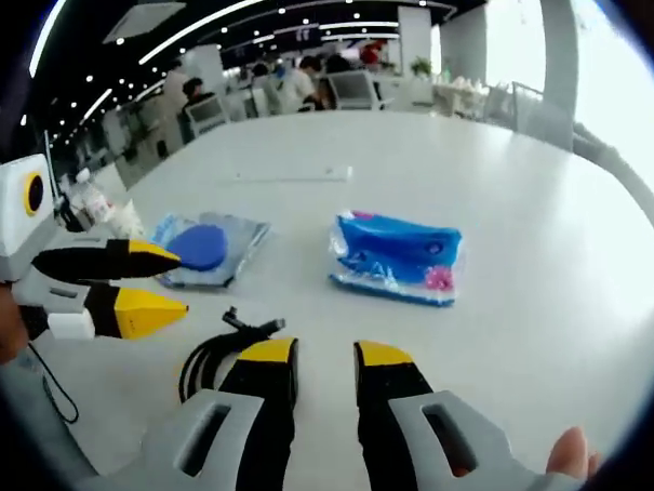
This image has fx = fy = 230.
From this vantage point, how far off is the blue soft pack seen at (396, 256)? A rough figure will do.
around 232 mm
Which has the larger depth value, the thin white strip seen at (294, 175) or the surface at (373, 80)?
the surface at (373, 80)
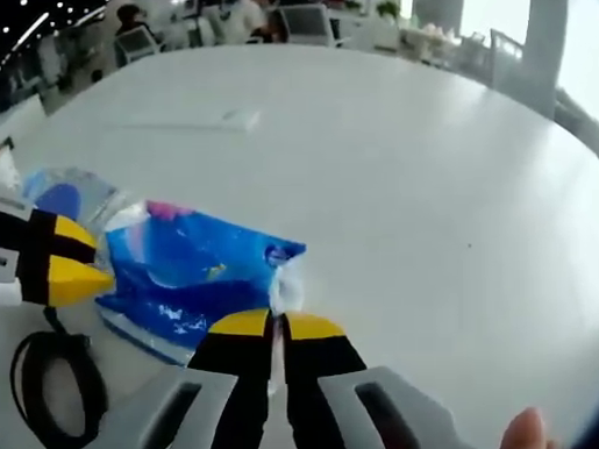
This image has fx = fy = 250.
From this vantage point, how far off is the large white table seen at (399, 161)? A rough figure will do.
around 254 mm
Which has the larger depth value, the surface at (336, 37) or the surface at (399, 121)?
the surface at (336, 37)
